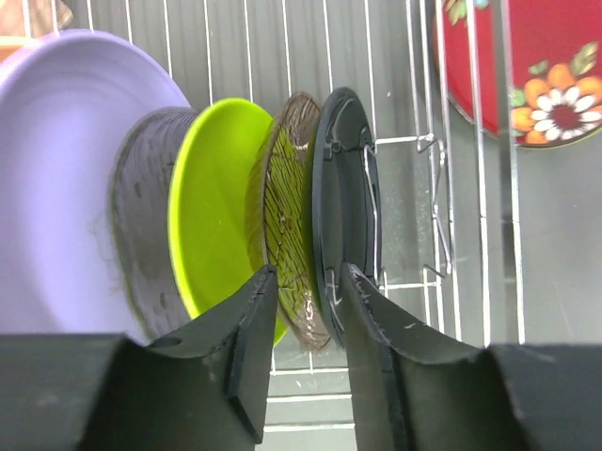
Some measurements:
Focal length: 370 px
How far is the dish rack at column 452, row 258 from the end effector fingertips?
[A] 39.8 cm
[B] 18.9 cm
[B] 18.9 cm
Looking at the image, is the red plate at column 557, row 35 situated on the gripper's left or right?
[A] right
[B] left
[A] right
What distance is the red plate at column 557, row 35 from the camera at?
[A] 27.0 cm
[B] 16.8 cm
[A] 27.0 cm
